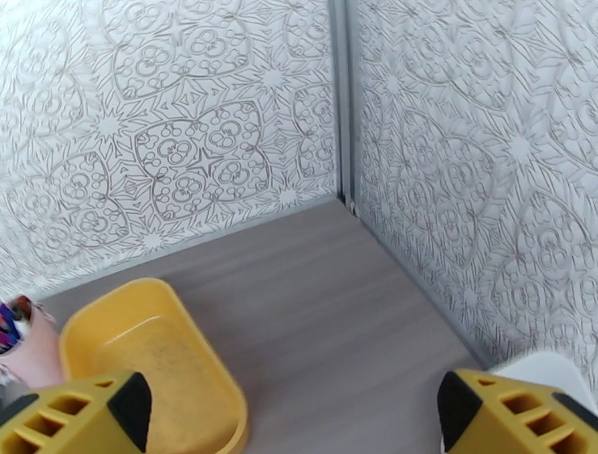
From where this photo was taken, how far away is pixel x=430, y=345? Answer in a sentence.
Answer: Its depth is about 341 millimeters.
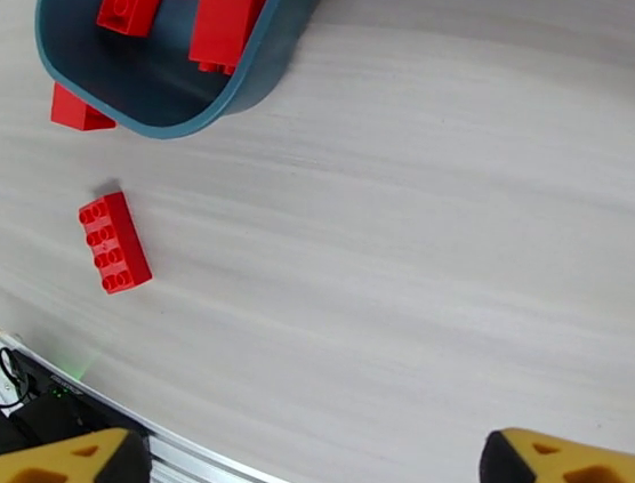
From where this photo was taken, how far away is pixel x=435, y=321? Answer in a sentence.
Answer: Its depth is about 249 millimeters.
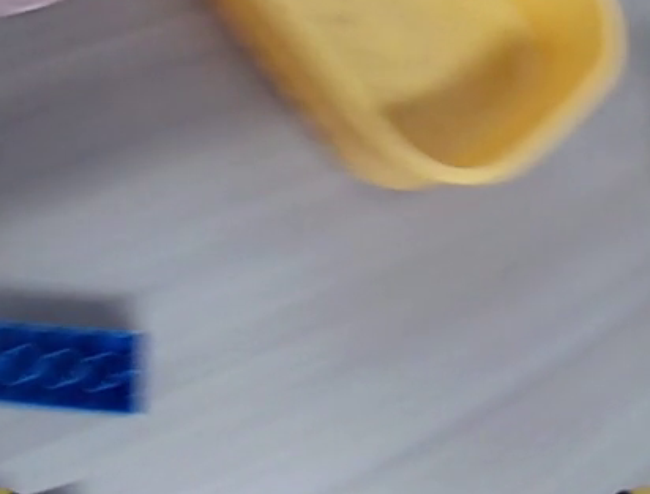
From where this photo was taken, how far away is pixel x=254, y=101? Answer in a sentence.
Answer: Its depth is about 292 millimeters.
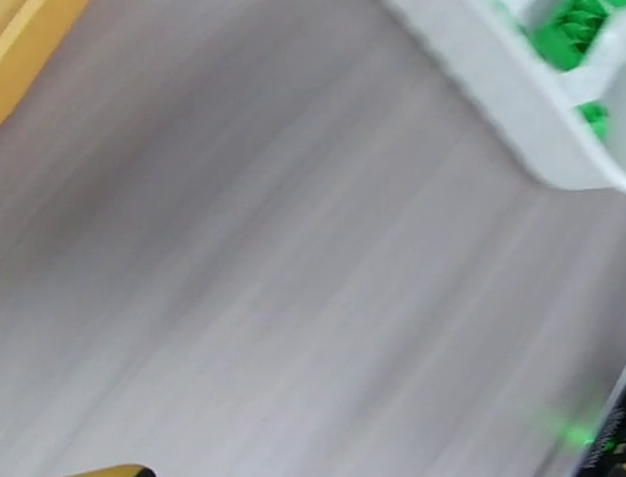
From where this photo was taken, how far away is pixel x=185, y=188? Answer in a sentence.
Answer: Its depth is about 208 millimeters.
